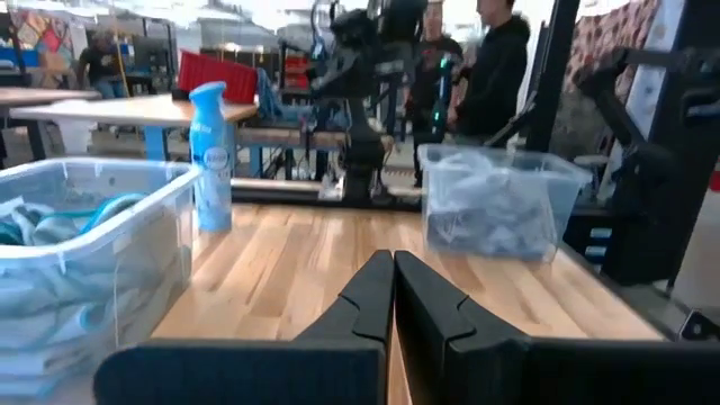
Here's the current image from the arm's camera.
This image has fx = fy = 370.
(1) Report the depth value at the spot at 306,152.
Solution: Roughly 1.78 m.
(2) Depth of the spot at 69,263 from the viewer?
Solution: Approximately 0.25 m.
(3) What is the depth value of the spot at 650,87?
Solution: That's 2.33 m.
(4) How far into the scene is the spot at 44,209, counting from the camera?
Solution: Looks like 0.36 m.
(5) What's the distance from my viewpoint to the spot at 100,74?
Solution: It's roughly 4.17 m from the lens.
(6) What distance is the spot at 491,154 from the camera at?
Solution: Roughly 0.69 m from the viewpoint.
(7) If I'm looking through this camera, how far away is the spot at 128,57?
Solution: I'd estimate 4.27 m.
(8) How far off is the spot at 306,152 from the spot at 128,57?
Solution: About 3.82 m, straight-line.
